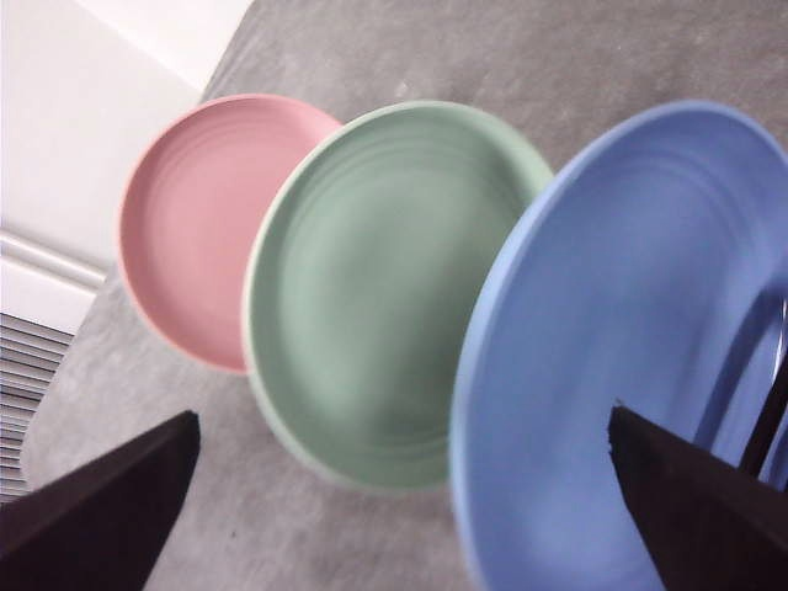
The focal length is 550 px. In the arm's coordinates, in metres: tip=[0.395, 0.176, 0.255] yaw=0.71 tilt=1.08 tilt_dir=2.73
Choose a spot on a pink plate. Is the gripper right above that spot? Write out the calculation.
Pink plate: pixel (211, 222)
Where the gripper would land: (687, 542)
Gap right in the picture: about -0.234 m
Gap up in the picture: about 0.217 m
Picture right, in the arm's axes = (cos(yaw), sin(yaw)) = (cos(0.71), sin(0.71)) = (0.758, 0.652)
Picture up, in the arm's axes = (-sin(yaw), cos(yaw)) = (-0.652, 0.758)
Move = gap right * picture right + gap up * picture up = -0.234 * (0.758, 0.652) + 0.217 * (-0.652, 0.758) = (-0.319, 0.012) m
Goal = tip + move = (0.395, 0.176) + (-0.319, 0.012) = (0.076, 0.188) m
Distance to move = sqrt((-0.319)^2 + 0.012^2) = 0.319 m
Lined up (within 0.02 m)? 0.319 >= 0.02, so no
